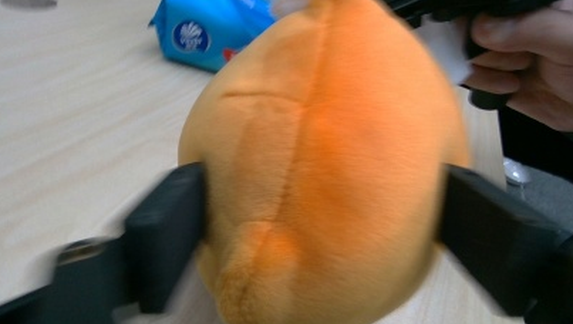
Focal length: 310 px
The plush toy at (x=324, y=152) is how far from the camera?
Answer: 7.2cm.
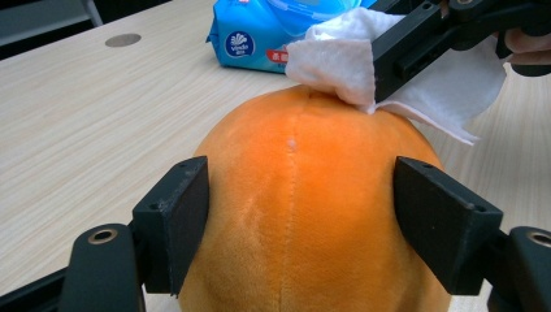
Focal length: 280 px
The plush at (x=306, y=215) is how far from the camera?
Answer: 7.6cm.
